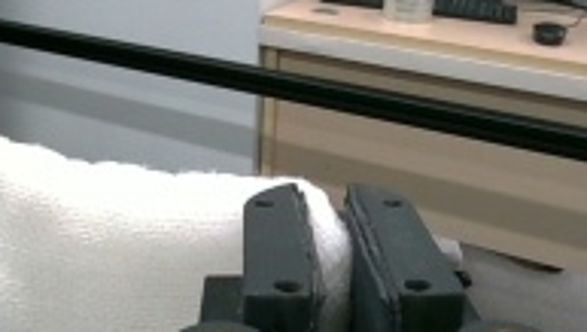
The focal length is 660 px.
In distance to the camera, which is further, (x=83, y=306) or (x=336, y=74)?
(x=336, y=74)

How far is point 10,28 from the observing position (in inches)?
50.71

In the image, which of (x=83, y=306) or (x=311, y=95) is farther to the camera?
(x=311, y=95)

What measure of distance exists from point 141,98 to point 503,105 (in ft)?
2.721

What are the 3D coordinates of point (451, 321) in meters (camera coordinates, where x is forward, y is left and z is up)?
(0.077, -0.018, -0.018)

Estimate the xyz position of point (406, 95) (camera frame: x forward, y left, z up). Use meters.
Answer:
(1.008, -0.168, 0.104)

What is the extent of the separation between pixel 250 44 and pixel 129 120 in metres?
0.412

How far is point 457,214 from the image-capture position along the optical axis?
139.6 cm

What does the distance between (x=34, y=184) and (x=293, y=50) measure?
1243 mm

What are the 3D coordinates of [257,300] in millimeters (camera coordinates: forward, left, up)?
(77, 4, -16)

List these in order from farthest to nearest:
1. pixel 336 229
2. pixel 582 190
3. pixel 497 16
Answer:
pixel 497 16
pixel 582 190
pixel 336 229

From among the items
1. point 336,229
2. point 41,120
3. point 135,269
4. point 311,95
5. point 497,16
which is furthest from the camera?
point 41,120

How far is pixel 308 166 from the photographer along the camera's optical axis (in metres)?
1.510

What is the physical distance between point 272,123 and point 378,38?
1.102 ft

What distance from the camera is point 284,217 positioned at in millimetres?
97

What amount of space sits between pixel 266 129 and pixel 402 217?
1.429 meters

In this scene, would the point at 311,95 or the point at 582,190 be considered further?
the point at 582,190

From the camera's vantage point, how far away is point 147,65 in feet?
3.861

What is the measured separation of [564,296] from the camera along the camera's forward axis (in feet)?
5.893

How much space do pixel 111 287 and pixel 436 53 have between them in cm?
117.6

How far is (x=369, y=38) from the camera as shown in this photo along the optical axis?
1.300 metres

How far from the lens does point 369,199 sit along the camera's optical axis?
10.7 centimetres

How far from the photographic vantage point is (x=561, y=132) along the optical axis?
0.911 meters
